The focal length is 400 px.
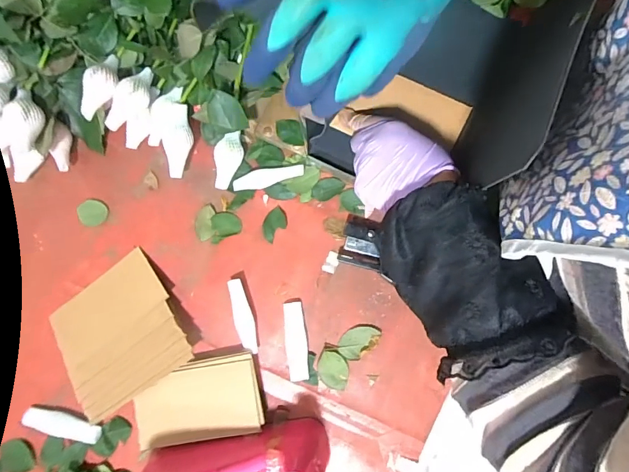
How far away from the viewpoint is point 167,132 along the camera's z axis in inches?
18.13

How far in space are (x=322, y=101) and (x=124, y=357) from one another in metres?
0.36

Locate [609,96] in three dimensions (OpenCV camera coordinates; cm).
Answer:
(16.5, -7.8, 22.3)

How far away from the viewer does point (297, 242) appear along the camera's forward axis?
48.4 centimetres

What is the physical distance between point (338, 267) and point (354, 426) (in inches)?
7.30

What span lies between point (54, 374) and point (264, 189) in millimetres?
342

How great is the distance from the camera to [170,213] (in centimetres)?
49.2

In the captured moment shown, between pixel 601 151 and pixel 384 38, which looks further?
pixel 384 38

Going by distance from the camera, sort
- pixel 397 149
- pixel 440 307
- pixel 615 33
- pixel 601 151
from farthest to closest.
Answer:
pixel 397 149 > pixel 440 307 > pixel 615 33 > pixel 601 151

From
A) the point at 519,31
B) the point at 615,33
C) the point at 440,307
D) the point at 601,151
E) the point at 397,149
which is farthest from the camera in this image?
the point at 519,31

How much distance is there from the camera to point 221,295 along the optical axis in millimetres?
483

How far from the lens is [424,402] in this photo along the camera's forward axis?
466 millimetres

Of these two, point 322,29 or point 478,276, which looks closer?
point 322,29

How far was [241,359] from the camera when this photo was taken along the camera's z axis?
18.06 inches

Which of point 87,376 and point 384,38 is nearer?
point 384,38

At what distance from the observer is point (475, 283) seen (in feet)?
0.91

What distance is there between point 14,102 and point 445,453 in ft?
4.22

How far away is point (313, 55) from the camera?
25.3 cm

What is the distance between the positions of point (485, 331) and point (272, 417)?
292 millimetres

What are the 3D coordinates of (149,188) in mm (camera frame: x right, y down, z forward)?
(-203, -59, 494)

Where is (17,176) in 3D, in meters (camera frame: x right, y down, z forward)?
(-0.351, -0.070, 0.473)

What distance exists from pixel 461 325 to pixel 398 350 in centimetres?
20.0

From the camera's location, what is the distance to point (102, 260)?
48.4 centimetres
